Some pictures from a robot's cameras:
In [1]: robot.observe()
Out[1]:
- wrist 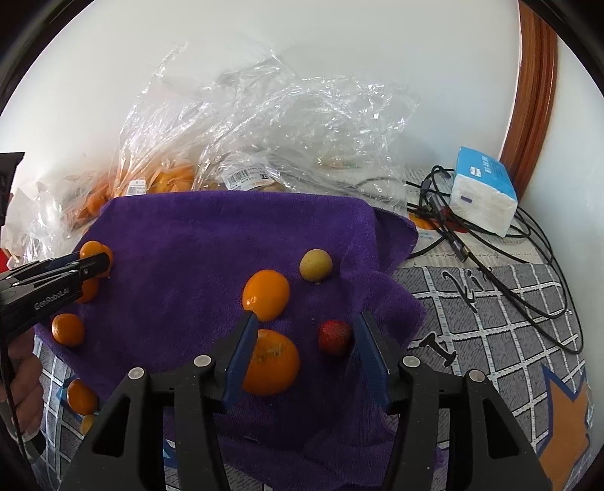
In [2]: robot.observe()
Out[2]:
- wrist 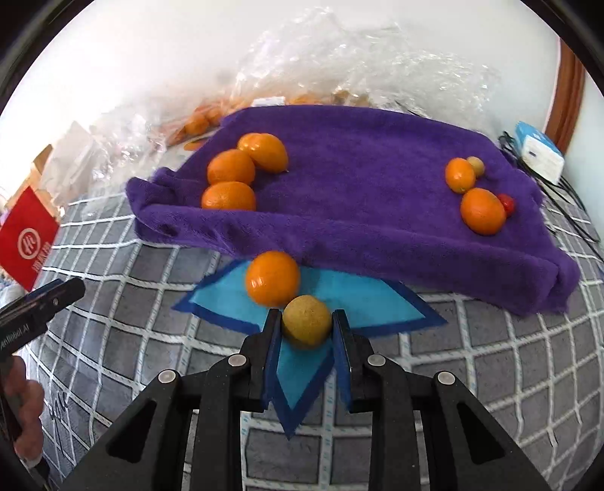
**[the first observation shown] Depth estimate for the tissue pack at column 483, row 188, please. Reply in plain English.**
The range from the camera to the tissue pack at column 483, row 188 is 20.3 centimetres.

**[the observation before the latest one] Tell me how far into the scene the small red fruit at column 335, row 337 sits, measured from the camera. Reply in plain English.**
Along the camera's viewing axis, the small red fruit at column 335, row 337 is 13.6 centimetres out.

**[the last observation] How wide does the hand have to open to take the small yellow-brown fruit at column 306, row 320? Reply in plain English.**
A grasp on the small yellow-brown fruit at column 306, row 320 requires a jaw opening of about 2.5 centimetres.

